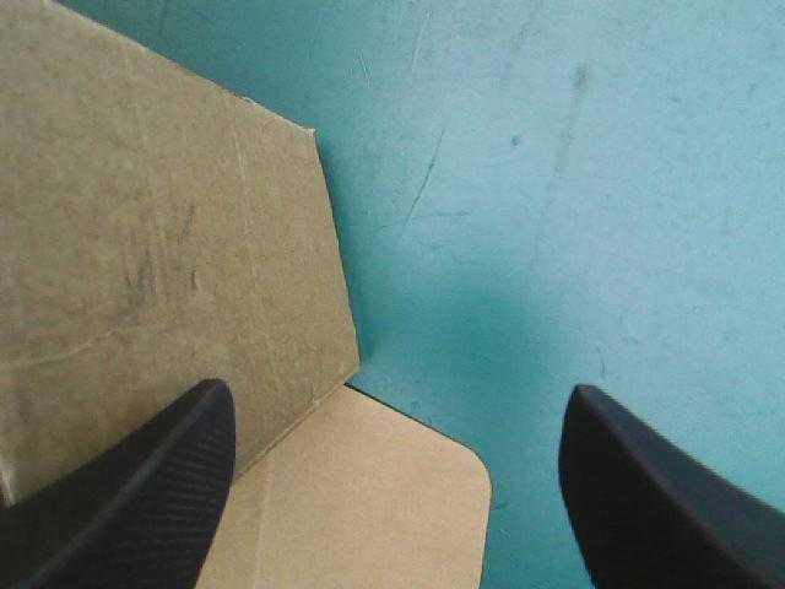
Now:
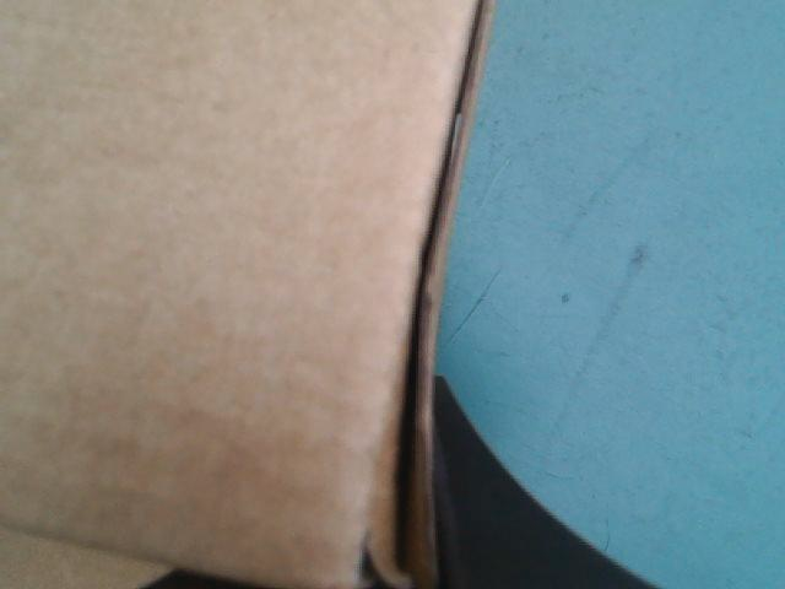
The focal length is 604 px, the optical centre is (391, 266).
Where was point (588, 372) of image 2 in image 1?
[552, 209]
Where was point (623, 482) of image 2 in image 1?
[608, 307]
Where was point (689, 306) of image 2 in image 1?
[644, 116]
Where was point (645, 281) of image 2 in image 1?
[593, 103]
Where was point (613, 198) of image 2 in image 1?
[544, 24]
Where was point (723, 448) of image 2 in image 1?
[703, 251]
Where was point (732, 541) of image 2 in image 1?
[731, 340]
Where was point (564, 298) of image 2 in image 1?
[515, 141]
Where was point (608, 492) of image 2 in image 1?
[595, 320]
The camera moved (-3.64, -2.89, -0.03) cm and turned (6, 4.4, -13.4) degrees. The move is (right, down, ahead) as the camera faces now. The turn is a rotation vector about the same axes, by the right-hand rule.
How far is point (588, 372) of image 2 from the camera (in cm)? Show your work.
Same point in image 1: (552, 209)
Lens distortion: small
Without the rotation = (552, 209) rotated by (-6, -4.4, 13.4) degrees = (505, 305)
Disparity in x = 505 - 588 = -83 px
Pixels from centre = 505 - 391 = 114 px
Depth = (focal length * move right - pixels from centre * move ahead) / disparity = (604 * (-3.64) - 114 * (-0.03)) / (-83) = (-2198.56 - (-3.42)) / (-83) = -2195.14 / (-83) = 26.4 cm
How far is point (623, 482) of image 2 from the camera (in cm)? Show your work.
Same point in image 1: (608, 307)
Lens distortion: small
Without the rotation = (608, 307) rotated by (-6, -4.4, 13.4) degrees = (538, 413)
Disparity in x = 538 - 623 = -85 px
Pixels from centre = 538 - 391 = 147 px
Depth = (focal length * move right - pixels from centre * move ahead) / disparity = (604 * (-3.64) - 147 * (-0.03)) / (-85) = (-2198.56 - (-4.41)) / (-85) = -2194.15 / (-85) = 25.8 cm
